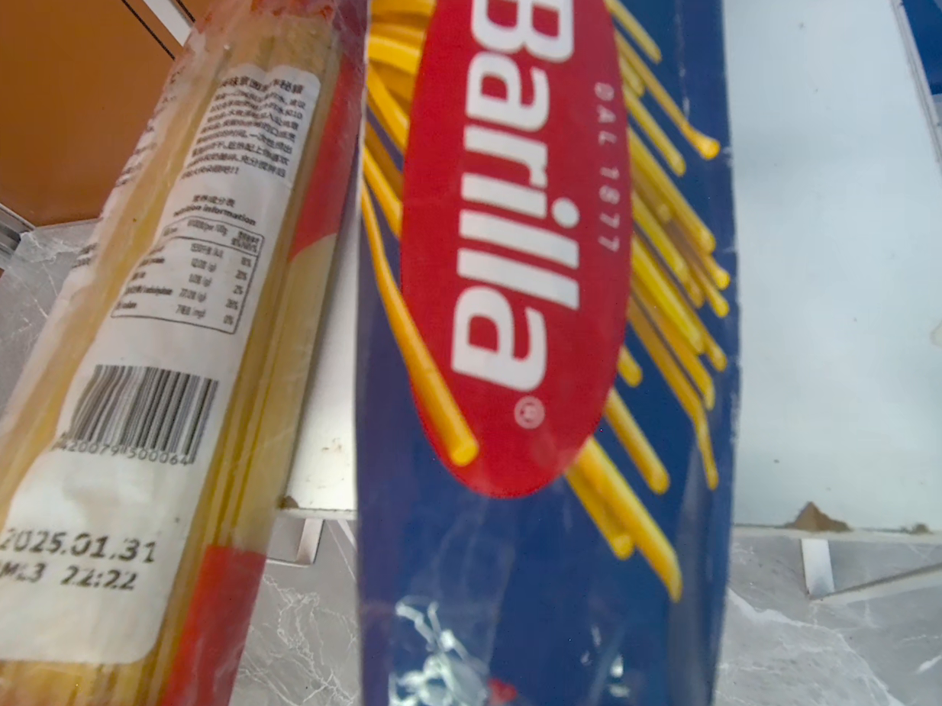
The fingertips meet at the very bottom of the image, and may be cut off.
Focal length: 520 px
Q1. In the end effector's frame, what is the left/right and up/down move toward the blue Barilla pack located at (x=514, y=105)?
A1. Left: 0.003 m, up: 0.087 m.

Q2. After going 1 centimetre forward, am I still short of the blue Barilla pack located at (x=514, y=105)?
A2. Yes.

